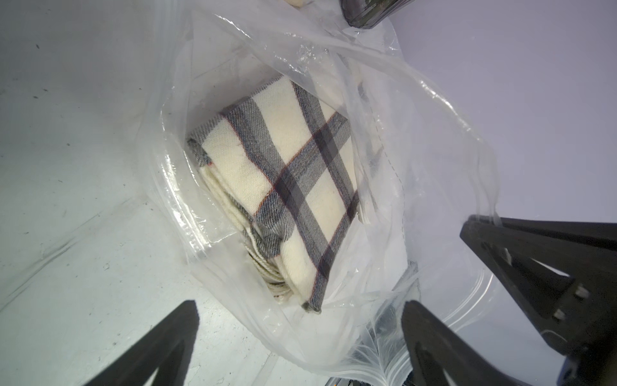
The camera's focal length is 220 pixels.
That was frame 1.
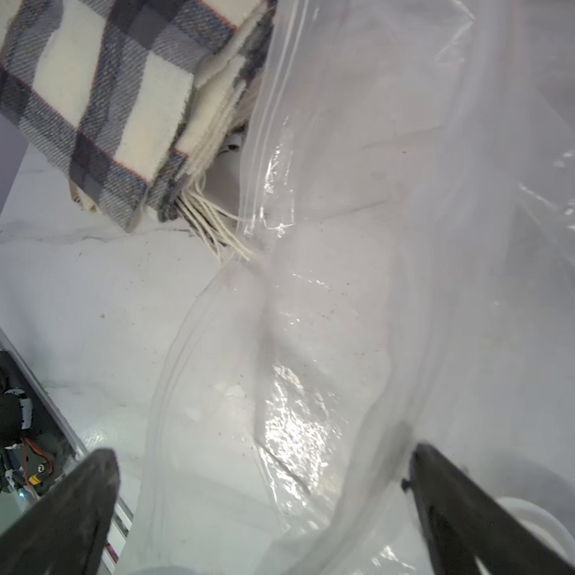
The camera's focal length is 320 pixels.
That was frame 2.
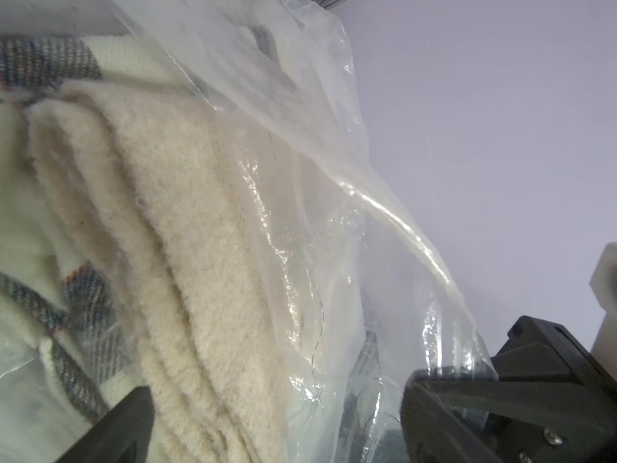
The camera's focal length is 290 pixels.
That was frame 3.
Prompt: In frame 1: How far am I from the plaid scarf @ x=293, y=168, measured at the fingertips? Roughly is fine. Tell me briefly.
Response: Approximately 20 centimeters.

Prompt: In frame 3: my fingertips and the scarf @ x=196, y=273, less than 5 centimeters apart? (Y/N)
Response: N

